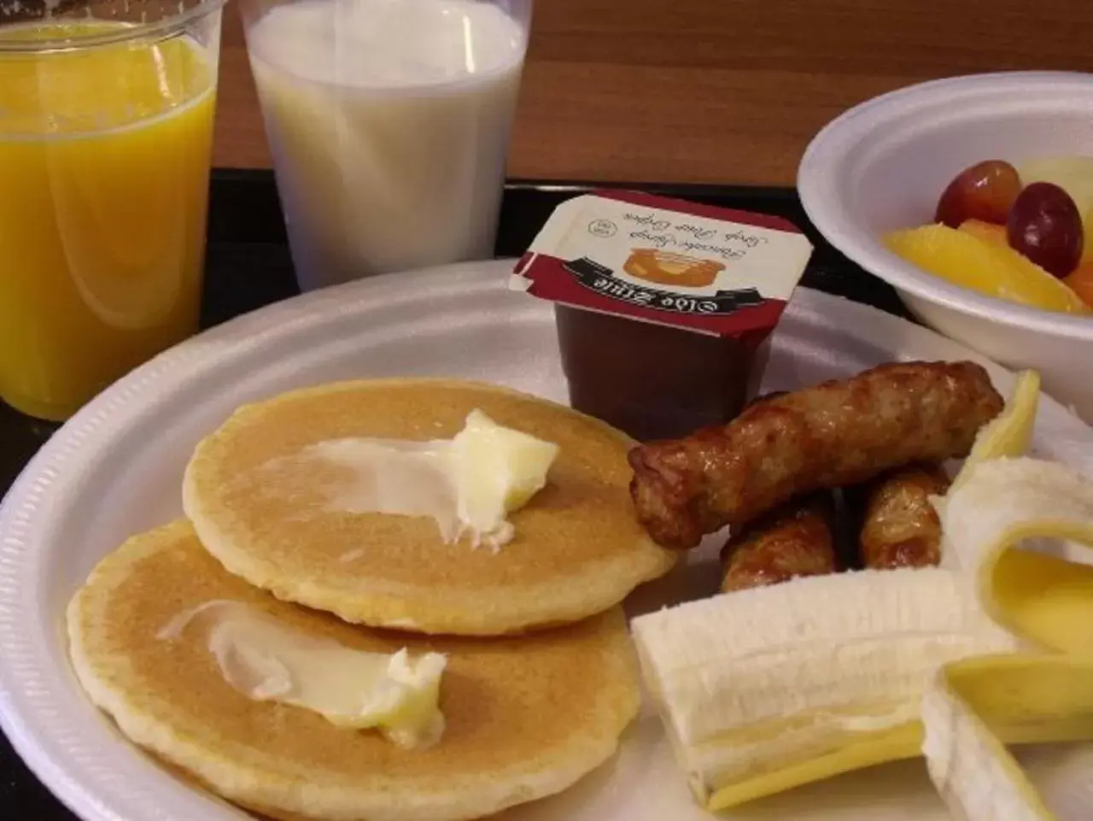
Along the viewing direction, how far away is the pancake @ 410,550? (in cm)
It's 39 cm away.
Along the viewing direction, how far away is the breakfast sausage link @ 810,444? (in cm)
It's 41 cm away.
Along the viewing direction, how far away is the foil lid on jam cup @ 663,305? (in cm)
It's 43 cm away.
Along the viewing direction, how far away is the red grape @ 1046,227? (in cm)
It's 47 cm away.
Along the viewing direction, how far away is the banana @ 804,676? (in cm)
It's 36 cm away.
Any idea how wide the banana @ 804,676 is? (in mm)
About 36 mm, judging by the image.
